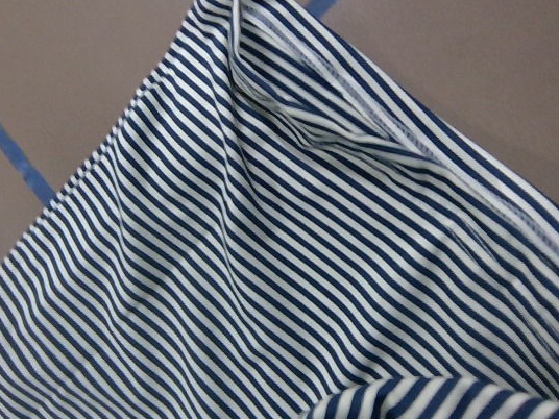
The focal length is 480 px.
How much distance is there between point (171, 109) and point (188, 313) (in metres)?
0.11

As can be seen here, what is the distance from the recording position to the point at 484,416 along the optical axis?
0.18 metres

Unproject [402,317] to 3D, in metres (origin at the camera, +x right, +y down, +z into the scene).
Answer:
(0.056, 0.050, 0.225)

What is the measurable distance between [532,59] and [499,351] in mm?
129

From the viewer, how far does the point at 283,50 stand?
23.6 centimetres

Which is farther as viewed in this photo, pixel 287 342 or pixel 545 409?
pixel 287 342

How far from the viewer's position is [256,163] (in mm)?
242

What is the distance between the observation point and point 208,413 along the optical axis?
25.7cm

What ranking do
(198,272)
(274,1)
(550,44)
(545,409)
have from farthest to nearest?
(198,272), (274,1), (550,44), (545,409)

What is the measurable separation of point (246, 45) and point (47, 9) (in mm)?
134

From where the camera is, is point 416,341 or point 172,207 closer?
point 416,341

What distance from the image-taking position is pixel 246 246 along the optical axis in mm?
245

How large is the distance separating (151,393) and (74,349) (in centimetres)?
5.4

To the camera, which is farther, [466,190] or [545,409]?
[466,190]

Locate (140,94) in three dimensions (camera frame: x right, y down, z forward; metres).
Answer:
(-0.075, -0.062, 0.257)

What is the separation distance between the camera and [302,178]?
239 mm

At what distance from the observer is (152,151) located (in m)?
0.25

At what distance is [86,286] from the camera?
0.903ft

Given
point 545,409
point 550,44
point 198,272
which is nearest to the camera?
point 545,409

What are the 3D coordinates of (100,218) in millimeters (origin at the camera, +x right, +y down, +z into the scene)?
(-100, 5, 268)

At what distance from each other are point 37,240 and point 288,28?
187 mm

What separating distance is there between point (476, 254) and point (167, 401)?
0.18 meters

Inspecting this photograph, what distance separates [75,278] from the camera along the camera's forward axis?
0.904ft
